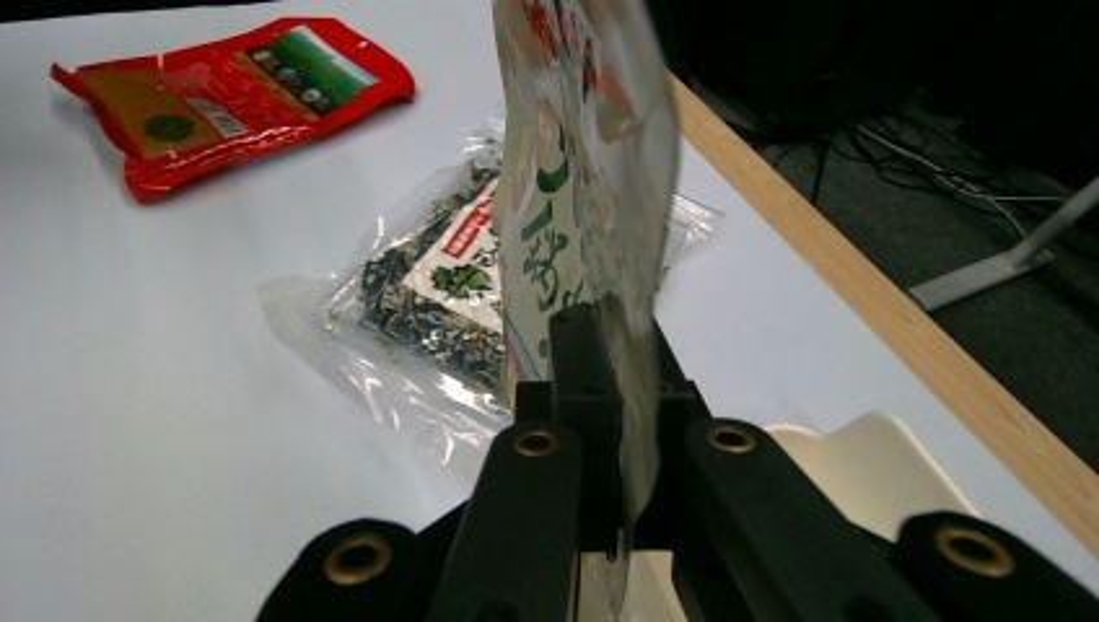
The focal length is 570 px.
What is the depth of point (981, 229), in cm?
154.5
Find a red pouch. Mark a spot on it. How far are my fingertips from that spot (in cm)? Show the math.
Where the fingertips would meet: pixel (593, 344), depth ≈ 11.2 cm
Red pouch: pixel (200, 107), depth ≈ 39.7 cm
Forward = object depth − fingertip depth = 39.7 − 11.2 = 28.5 cm
Right of the fingertips ≈ -25.6 cm
Down from the fingertips ≈ -15.1 cm
Distance = √(forward² + right² + down²) = √(28.5² + (-25.6)² + (-15.1)²) = 41.2 cm
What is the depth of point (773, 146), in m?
1.654
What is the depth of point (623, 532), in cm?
8.0
